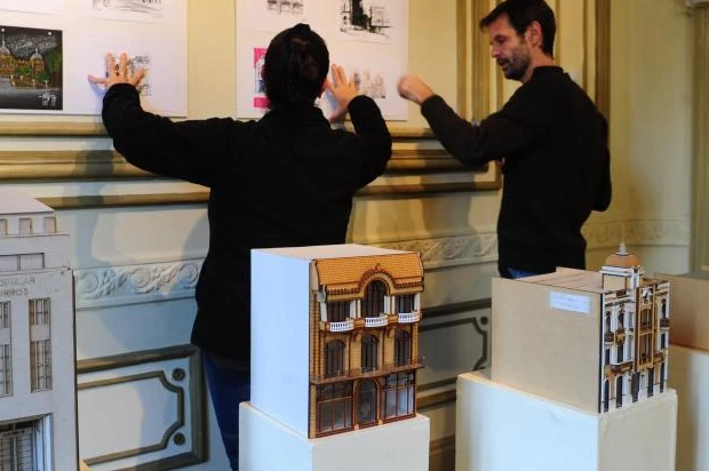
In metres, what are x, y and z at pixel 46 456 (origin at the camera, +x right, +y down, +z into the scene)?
(-0.55, 0.39, 1.40)

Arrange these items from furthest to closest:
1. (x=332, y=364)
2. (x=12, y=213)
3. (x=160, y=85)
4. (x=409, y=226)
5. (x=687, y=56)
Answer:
(x=687, y=56)
(x=409, y=226)
(x=160, y=85)
(x=332, y=364)
(x=12, y=213)

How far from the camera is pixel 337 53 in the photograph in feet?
9.35

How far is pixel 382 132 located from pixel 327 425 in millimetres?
1043

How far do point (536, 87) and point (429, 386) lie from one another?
1308 mm

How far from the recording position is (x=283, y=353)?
1.69 m

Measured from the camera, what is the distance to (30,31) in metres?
2.18

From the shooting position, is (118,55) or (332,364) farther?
(118,55)

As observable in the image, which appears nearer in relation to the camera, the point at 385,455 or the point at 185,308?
the point at 385,455

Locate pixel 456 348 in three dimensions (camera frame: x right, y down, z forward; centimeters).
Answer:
(42, 47, 335)

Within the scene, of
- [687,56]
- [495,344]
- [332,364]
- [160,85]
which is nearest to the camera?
[332,364]

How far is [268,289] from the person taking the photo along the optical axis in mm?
1739

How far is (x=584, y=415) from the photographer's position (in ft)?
5.92

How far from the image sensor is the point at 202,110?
2.54 meters

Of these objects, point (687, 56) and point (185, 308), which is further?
point (687, 56)

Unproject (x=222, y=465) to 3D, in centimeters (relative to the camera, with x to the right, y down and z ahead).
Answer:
(-45, 78, 268)

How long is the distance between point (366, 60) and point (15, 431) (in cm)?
193

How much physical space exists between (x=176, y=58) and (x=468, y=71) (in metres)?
1.32

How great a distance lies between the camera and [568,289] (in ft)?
5.99

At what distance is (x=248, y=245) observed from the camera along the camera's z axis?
201cm

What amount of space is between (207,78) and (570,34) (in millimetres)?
1920

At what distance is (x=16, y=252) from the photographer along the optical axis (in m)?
1.35

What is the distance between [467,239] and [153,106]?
4.89ft
